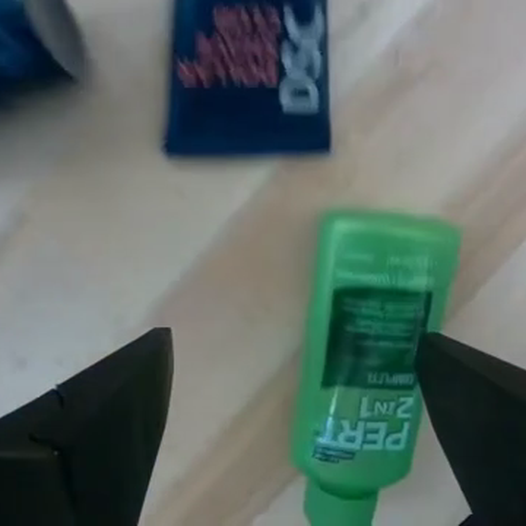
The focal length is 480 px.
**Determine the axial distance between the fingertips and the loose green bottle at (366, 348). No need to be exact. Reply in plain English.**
The approach-axis offset between the TCP and the loose green bottle at (366, 348) is 0.02 meters.

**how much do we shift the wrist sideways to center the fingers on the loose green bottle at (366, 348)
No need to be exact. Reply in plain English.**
The left/right gap between the gripper fingers and the loose green bottle at (366, 348) measures 0.02 meters to the right.

